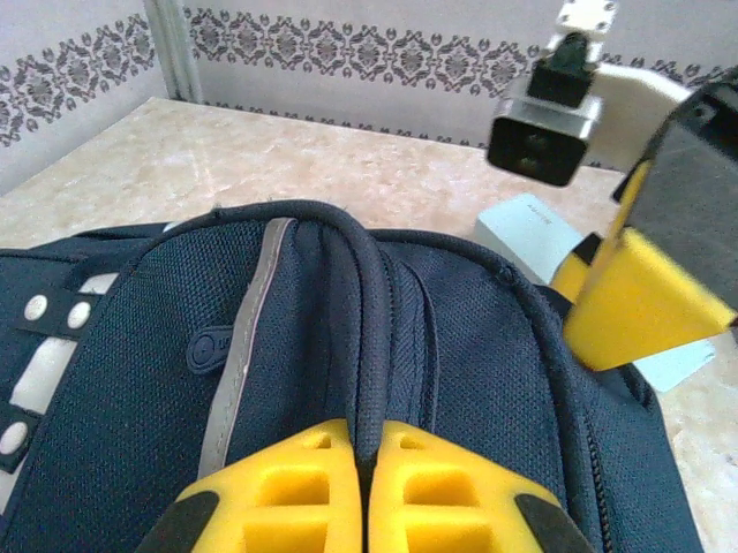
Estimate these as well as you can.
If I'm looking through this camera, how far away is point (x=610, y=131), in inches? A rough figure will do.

I'd estimate 7 inches.

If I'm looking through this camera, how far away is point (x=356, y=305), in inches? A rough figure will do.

I'd estimate 4 inches.

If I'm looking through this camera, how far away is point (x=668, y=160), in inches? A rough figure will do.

I'd estimate 5 inches.

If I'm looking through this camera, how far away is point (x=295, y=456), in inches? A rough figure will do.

I'd estimate 3 inches.

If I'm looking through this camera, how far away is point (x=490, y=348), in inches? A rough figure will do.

I'd estimate 5 inches.

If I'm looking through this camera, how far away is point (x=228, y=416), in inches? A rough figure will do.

I'd estimate 4 inches.

